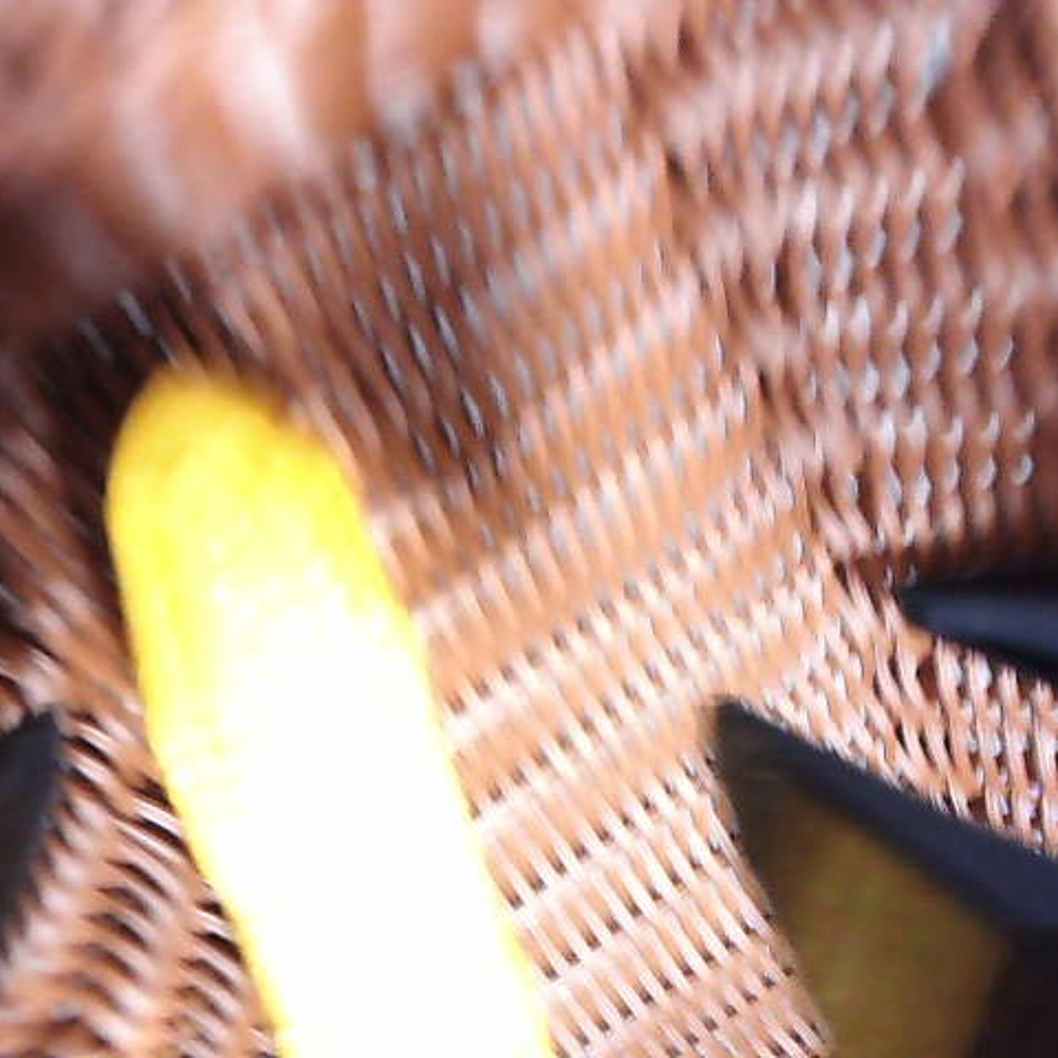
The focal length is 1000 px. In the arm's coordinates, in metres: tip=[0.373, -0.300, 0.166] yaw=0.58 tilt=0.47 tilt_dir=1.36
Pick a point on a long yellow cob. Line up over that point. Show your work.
Long yellow cob: at (296, 737)
Spot straight below the gripper: (324, 691)
Error right in the picture: about -0.004 m
Error up in the picture: about -0.007 m
Picture right, in the arm's axes = (cos(yaw), sin(yaw)) = (cos(0.58), sin(0.58)) = (0.836, 0.548)
Picture up, in the arm's axes = (-sin(yaw), cos(yaw)) = (-0.548, 0.836)
Move = error right * picture right + error up * picture up = -0.004 * (0.836, 0.548) + (-0.007) * (-0.548, 0.836) = (0.000, -0.008) m
Target = tip + move = (0.373, -0.300) + (0.000, -0.008) = (0.373, -0.308) m
Length of the move = sqrt(0.000^2 + (-0.008)^2) = 0.008 m
Lined up already (within 0.02 m)? 0.008 < 0.02, so yes
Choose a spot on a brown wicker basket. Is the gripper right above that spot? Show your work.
Brown wicker basket: at (677, 329)
Spot straight below the gripper: (324, 691)
Error right in the picture: about 0.081 m
Error up in the picture: about 0.065 m
Picture right, in the arm's axes = (cos(yaw), sin(yaw)) = (cos(0.58), sin(0.58)) = (0.836, 0.548)
Picture up, in the arm's axes = (-sin(yaw), cos(yaw)) = (-0.548, 0.836)
Move = error right * picture right + error up * picture up = 0.081 * (0.836, 0.548) + 0.065 * (-0.548, 0.836) = (0.032, 0.099) m
Target = tip + move = (0.373, -0.300) + (0.032, 0.099) = (0.405, -0.201) m
Length of the move = sqrt(0.032^2 + 0.099^2) = 0.104 m
Lined up (within 0.02 m)? 0.104 >= 0.02, so no
